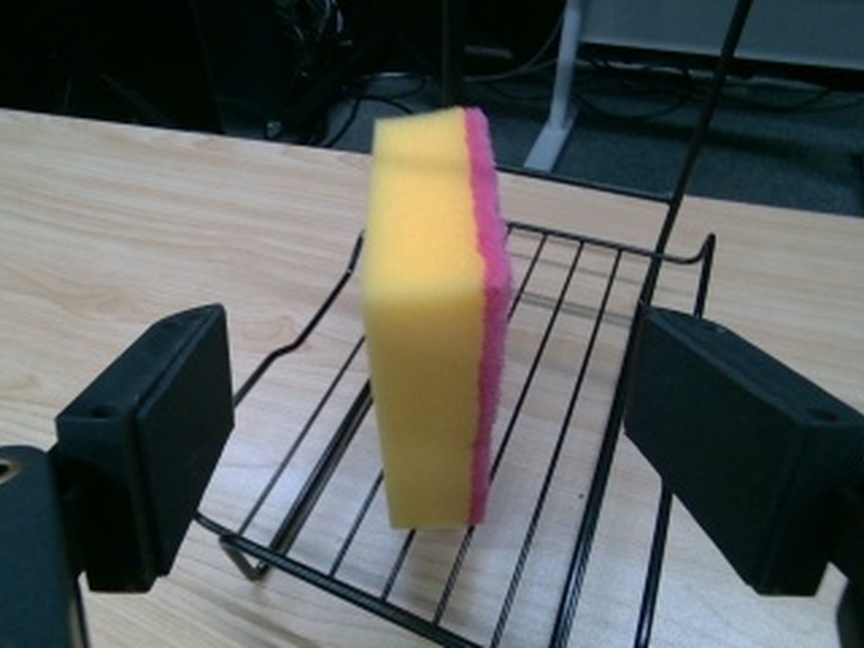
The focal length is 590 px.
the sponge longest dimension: 122 mm
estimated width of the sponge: 28 mm
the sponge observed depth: 117 mm
